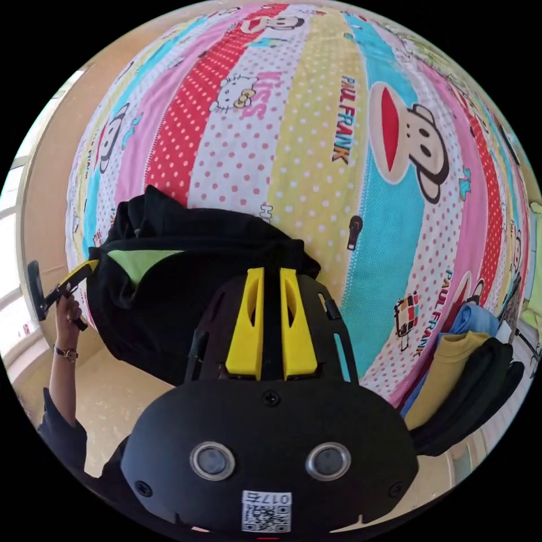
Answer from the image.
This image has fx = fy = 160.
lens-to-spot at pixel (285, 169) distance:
16.7 cm
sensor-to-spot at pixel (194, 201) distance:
18.7 cm
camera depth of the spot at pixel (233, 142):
16.2 cm
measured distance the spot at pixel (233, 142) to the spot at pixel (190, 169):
7.1 cm
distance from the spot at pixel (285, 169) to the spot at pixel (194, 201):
12.8 cm
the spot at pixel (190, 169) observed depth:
17.6 cm
